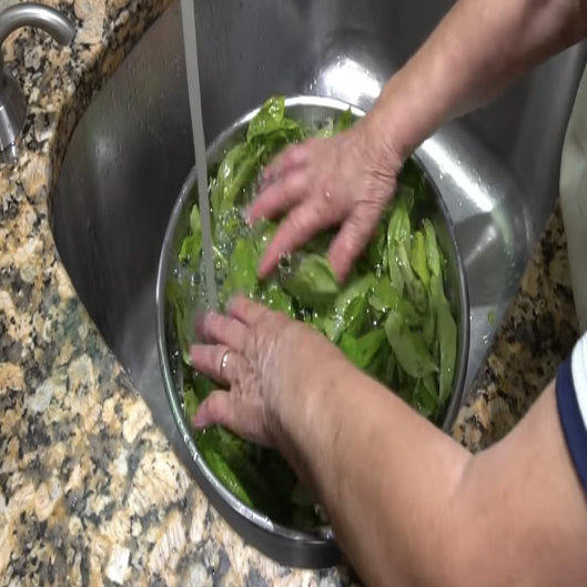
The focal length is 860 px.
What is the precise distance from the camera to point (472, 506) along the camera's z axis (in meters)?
0.44

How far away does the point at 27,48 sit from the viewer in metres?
0.74

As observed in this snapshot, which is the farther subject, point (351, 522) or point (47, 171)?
point (47, 171)

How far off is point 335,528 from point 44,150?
1.25 ft

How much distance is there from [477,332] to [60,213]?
52cm

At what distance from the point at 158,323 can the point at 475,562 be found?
0.45 meters

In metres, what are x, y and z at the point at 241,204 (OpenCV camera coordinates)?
(-0.06, -0.10, 0.93)

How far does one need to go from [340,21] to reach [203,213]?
1.46 feet

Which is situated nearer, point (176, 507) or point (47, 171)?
point (176, 507)

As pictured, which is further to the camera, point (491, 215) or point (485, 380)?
point (491, 215)

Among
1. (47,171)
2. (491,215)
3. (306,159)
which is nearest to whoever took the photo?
(47,171)

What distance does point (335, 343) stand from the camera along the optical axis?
2.78ft

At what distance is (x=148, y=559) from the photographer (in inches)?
21.6

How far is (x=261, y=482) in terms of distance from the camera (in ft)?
2.58

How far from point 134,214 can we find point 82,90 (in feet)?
0.62

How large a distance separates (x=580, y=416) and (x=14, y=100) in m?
0.51

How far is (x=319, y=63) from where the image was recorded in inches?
44.3

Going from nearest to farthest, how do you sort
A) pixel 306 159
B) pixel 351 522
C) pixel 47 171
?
pixel 351 522, pixel 47 171, pixel 306 159

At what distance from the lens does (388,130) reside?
0.80m

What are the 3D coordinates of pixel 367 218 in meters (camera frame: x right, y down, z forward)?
(0.07, -0.07, 0.85)

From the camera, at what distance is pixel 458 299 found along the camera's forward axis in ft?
2.86

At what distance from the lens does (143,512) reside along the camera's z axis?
1.85 feet

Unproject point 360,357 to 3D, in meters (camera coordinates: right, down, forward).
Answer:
(0.06, 0.06, 0.83)
